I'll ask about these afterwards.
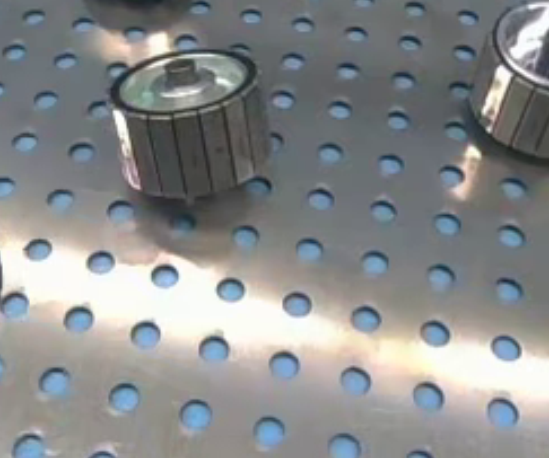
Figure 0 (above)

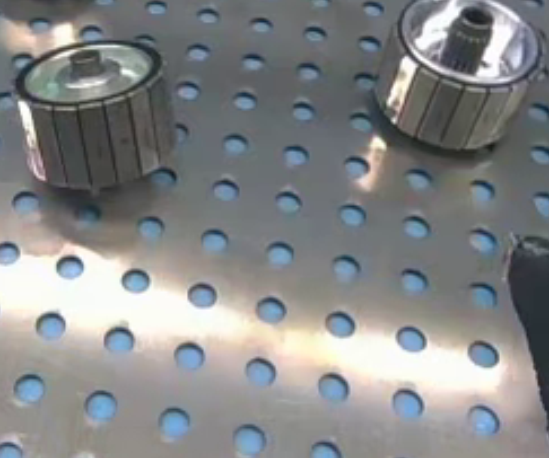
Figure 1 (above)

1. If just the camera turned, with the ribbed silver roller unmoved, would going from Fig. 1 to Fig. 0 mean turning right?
No.
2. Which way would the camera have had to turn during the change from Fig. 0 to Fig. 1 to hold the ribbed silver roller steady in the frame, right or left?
Left.
